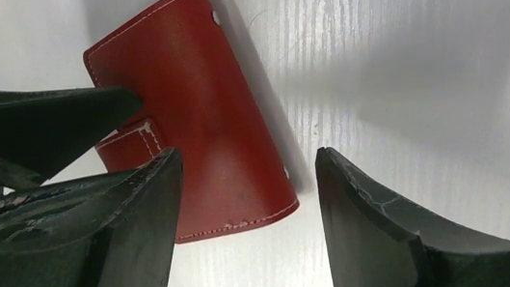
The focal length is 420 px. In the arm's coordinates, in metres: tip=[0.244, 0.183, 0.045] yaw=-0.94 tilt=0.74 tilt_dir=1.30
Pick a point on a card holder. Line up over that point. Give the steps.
Card holder: pixel (193, 106)
Going straight down, the gripper lands at: (292, 121)
Gap right in the image ≈ -0.036 m
Gap up in the image ≈ 0.008 m
Image right, in the arm's axes = (cos(yaw), sin(yaw)) = (cos(-0.94), sin(-0.94)) = (0.590, -0.808)
Image up, in the arm's axes = (-sin(yaw), cos(yaw)) = (0.808, 0.590)
Move = gap right × image right + gap up × image up = -0.036 × (0.590, -0.808) + 0.008 × (0.808, 0.590) = (-0.015, 0.034) m
Target = tip + move = (0.244, 0.183) + (-0.015, 0.034) = (0.229, 0.217) m
Length of the move = √((-0.015)² + 0.034²) = 0.037 m
Lined up to begin with (within 0.02 m)? 0.037 ≥ 0.02, so no
